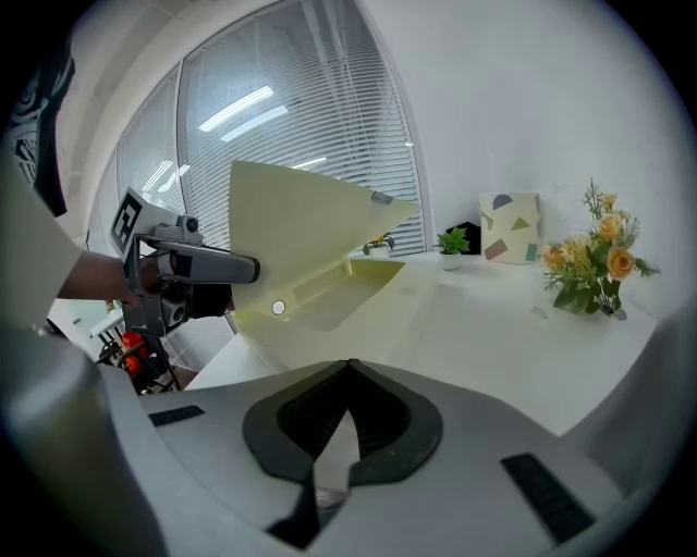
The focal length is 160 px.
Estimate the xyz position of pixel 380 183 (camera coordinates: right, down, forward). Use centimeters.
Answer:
(11.5, -35.7, 56.2)

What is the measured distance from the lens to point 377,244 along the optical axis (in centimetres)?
46.9

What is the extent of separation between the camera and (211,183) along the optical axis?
571mm

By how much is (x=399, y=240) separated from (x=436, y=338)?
481mm

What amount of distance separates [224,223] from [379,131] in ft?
2.522

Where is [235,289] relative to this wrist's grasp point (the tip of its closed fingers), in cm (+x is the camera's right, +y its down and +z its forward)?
(-11.3, -4.1, 4.7)

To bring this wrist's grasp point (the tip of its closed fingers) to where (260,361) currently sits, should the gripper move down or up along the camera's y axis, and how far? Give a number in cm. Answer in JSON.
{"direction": "down", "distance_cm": 6.9}

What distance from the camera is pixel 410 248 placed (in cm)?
62.0

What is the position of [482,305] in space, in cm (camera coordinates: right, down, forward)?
(22.3, 4.5, 23.1)

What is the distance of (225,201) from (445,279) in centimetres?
89.7

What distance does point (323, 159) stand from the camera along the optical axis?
0.541m

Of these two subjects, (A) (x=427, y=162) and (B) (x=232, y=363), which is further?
(A) (x=427, y=162)

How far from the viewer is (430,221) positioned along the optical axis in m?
0.554

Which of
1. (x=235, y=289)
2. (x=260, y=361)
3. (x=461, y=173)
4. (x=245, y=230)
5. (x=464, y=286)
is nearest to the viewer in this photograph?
(x=245, y=230)

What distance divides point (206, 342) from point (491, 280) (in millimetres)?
1541

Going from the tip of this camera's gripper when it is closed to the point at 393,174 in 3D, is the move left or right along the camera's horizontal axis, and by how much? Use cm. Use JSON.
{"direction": "right", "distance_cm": 17.1}

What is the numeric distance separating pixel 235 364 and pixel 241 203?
0.777ft

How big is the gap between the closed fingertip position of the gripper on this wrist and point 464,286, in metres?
0.316

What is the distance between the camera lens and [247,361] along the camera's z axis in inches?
8.35

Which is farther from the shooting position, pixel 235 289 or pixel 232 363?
pixel 232 363

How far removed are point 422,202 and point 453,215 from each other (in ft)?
0.422

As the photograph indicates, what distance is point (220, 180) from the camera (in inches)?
22.33

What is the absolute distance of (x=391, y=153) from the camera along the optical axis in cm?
52.1

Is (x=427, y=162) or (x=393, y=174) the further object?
(x=393, y=174)

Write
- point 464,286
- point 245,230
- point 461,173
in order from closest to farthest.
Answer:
point 245,230, point 464,286, point 461,173

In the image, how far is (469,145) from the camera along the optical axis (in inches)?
16.63

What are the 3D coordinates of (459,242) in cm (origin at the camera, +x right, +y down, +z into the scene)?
(26.9, -9.0, 35.9)
